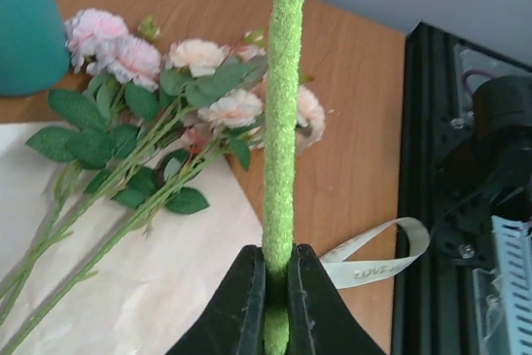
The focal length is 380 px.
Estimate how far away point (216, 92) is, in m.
0.368
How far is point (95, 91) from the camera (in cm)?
36.2
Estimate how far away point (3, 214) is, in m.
0.303
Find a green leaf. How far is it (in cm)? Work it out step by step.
Location: (50, 140)
Edge pixels: (49, 158), (53, 127)
Size in pixels = √((53 − 49)² + (158 − 127)²) = 31 px
True size ≈ 2.5 cm
Depth = focal length × true size / size in pixels = 380 × 2.5 / 31 = 30.6 cm
